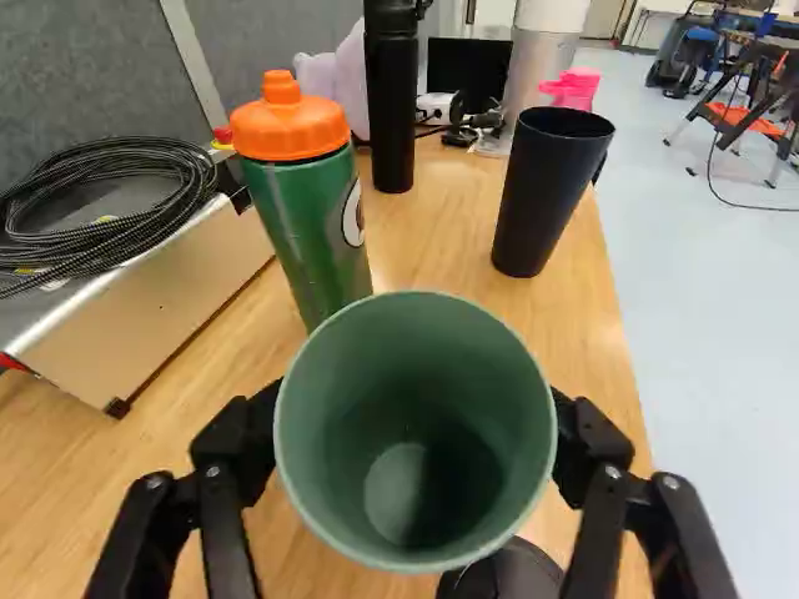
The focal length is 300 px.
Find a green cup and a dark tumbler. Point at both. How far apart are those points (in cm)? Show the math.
Green cup: pixel (411, 361), depth ≈ 15.6 cm
Dark tumbler: pixel (548, 187), depth ≈ 28.0 cm
Difference in the image plane ≈ 19.3 cm
Depth difference = 28.0 - 15.6 = 12.4 cm
Distance = sqrt(difference in the image plane^2 + depth difference^2) = sqrt(19.3^2 + 12.4^2) = 22.9 cm
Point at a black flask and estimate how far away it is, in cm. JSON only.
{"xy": [390, 105], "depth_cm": 41.5}
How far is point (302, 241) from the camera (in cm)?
19.8
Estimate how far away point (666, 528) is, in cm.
9.3
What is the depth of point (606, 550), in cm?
8.4
